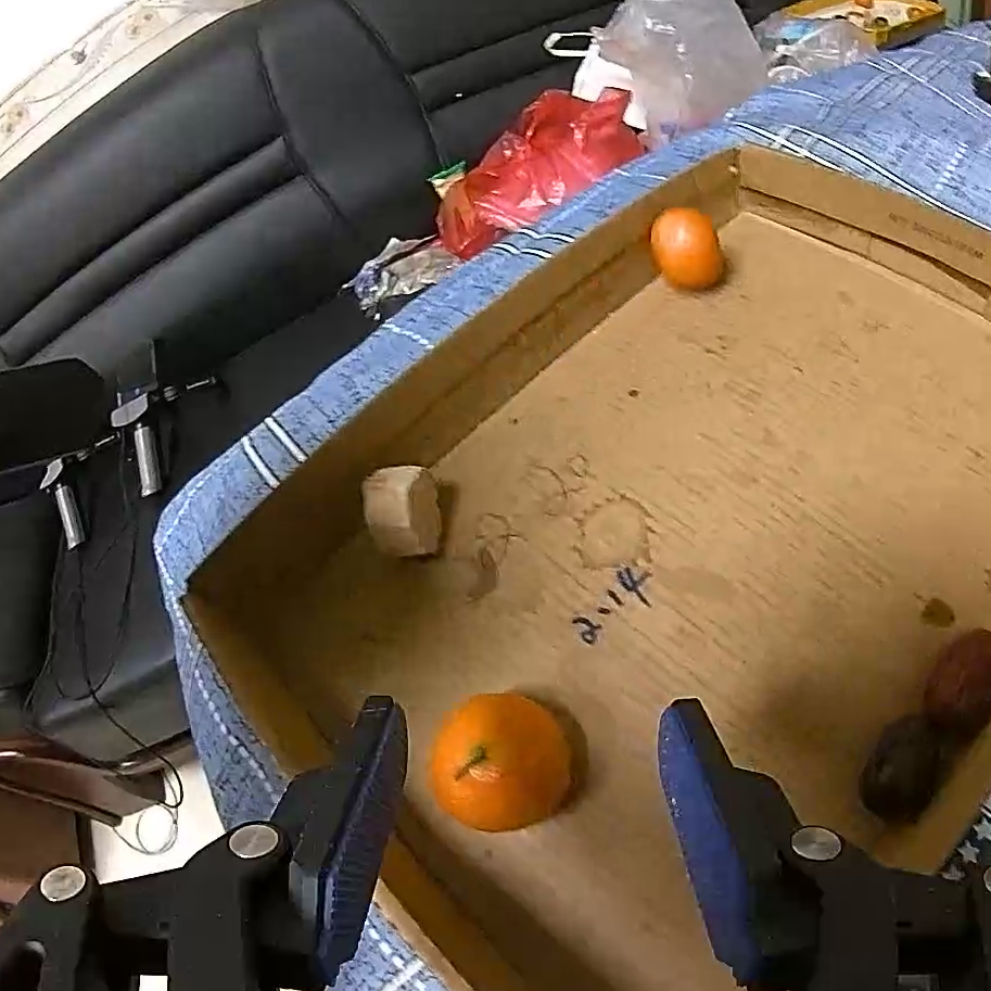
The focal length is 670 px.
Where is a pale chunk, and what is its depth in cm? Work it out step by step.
Position in the image: (404, 510)
Edge pixels: (397, 466), (408, 558)
Size in the image = √((408 − 397)² + (558 − 466)²) = 93 px
Physical size ≈ 2.9 cm
Distance = focal length × physical size / size in the image = 670 × 2.9 / 93 = 20.9 cm
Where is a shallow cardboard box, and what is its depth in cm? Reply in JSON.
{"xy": [919, 237], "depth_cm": 22.0}
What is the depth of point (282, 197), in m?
0.859
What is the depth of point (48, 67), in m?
0.708
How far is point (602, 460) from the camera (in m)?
0.224
